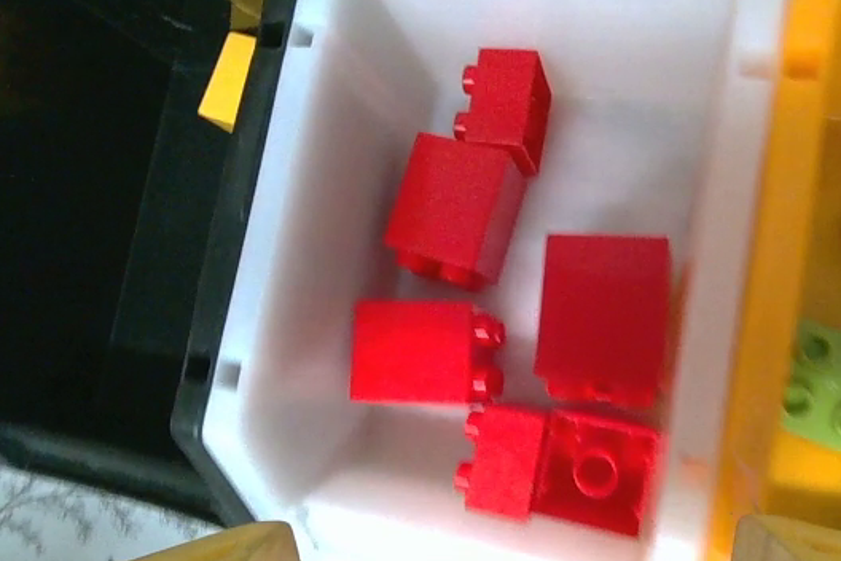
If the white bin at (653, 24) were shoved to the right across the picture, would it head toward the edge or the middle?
The edge
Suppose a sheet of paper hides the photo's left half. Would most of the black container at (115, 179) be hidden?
Yes
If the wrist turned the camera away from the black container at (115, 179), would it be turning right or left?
Right
